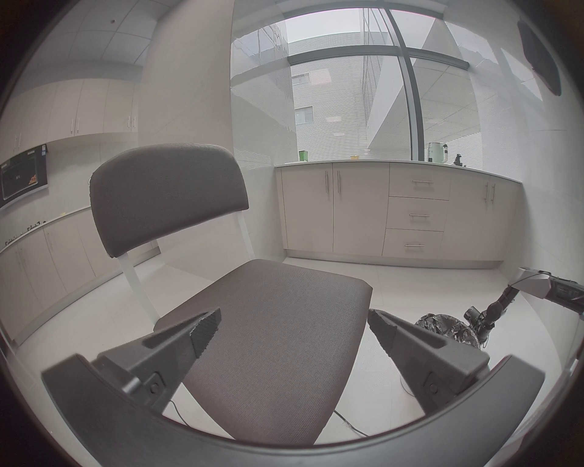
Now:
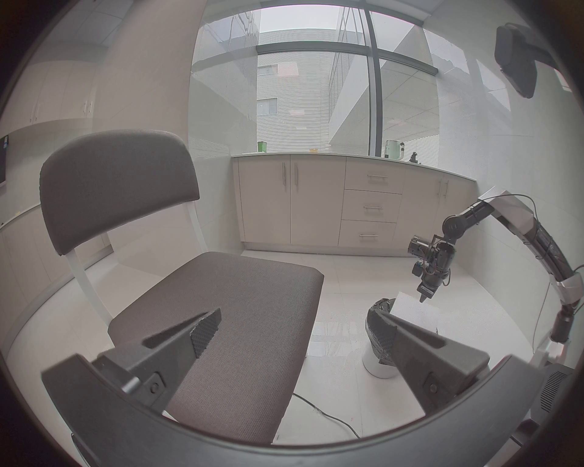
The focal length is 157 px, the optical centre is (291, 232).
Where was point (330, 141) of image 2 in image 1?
[369, 146]
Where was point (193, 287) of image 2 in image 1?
[242, 293]
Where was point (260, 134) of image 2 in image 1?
[299, 143]
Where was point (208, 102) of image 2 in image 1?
[250, 115]
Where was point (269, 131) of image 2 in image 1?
[307, 139]
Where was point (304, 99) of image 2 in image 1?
[340, 106]
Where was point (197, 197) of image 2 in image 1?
[246, 207]
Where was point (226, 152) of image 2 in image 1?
[269, 162]
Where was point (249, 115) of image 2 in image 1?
[289, 125]
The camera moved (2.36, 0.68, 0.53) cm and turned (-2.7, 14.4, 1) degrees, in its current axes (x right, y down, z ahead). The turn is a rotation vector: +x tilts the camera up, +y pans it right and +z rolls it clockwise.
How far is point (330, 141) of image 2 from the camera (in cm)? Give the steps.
Same point in image 1: (369, 146)
Lens distortion: too large to triangulate
Estimated depth ~ 137.9 cm
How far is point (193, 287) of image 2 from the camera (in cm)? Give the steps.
Same point in image 1: (242, 293)
Lens distortion: too large to triangulate
Estimated depth ~ 30.0 cm
